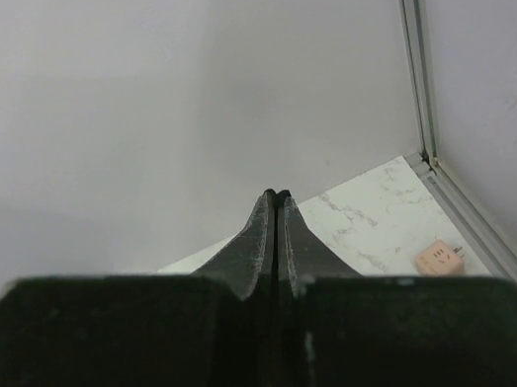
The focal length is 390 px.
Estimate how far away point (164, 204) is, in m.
0.760
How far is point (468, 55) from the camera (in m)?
0.556
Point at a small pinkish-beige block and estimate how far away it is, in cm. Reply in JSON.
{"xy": [438, 260], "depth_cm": 62.0}
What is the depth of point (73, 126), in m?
0.603
